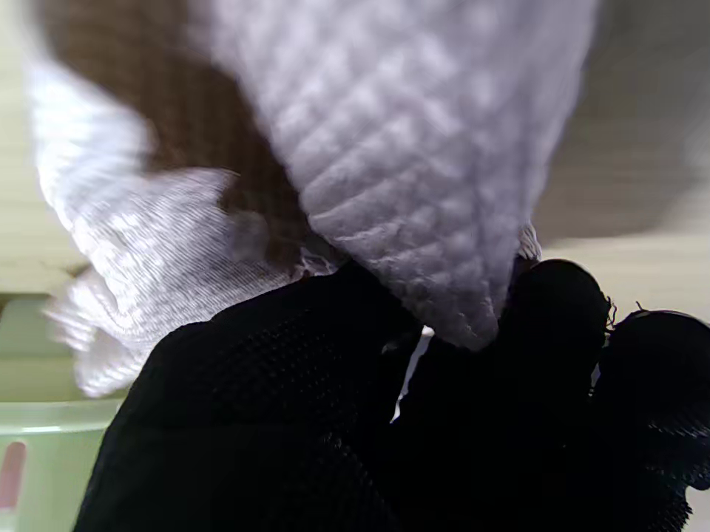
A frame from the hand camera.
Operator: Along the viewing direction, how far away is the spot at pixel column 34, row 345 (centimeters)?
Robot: 21.8 cm
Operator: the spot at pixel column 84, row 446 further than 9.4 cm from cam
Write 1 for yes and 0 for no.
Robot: 1
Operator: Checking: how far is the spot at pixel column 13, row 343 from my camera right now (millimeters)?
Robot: 218 mm
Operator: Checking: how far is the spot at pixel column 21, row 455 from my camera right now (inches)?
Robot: 7.8 in
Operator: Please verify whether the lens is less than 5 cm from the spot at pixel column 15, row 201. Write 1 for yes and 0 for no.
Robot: 0
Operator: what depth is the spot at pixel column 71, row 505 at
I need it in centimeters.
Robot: 20.1 cm
